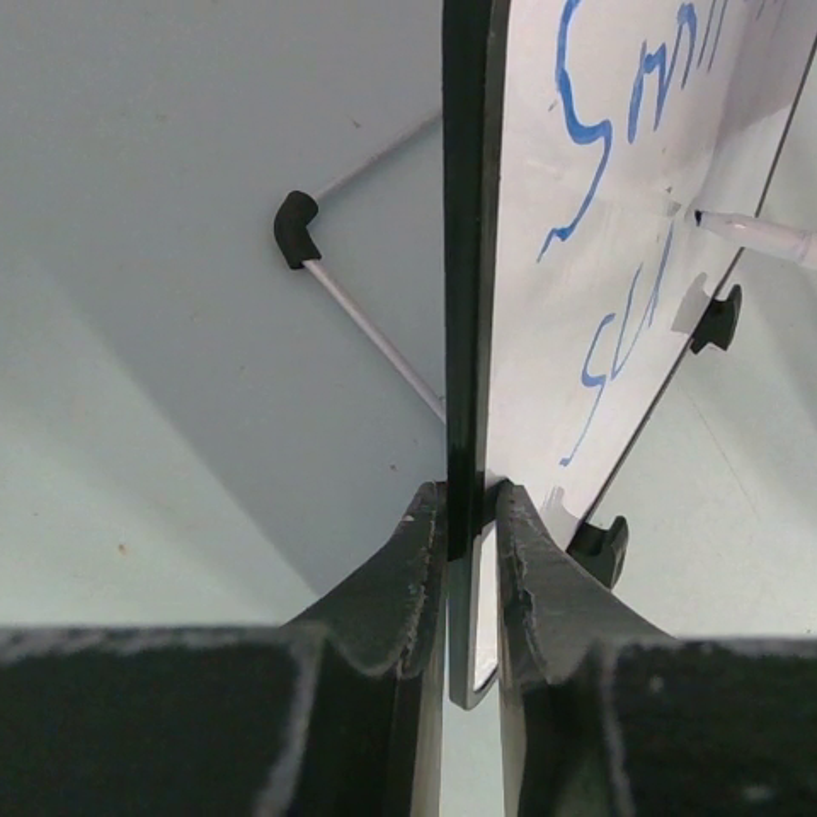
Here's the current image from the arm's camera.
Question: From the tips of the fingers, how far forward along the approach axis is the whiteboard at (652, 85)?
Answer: 2.2 inches

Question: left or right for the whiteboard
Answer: right

